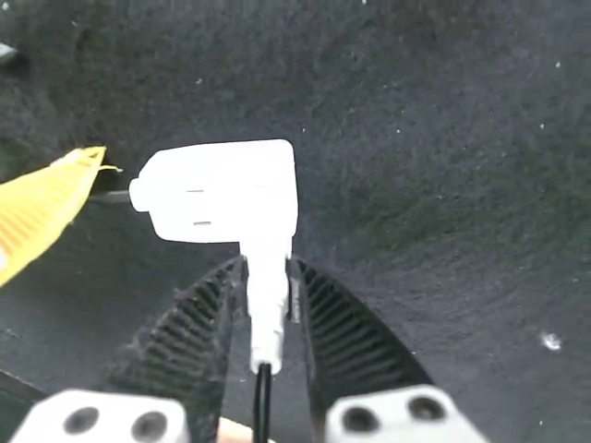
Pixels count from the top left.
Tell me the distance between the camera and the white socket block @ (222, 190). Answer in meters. Approximately 0.132 meters.
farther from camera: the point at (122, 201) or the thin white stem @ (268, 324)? I think the point at (122, 201).
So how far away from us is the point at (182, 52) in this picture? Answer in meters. Close to 0.127 meters.
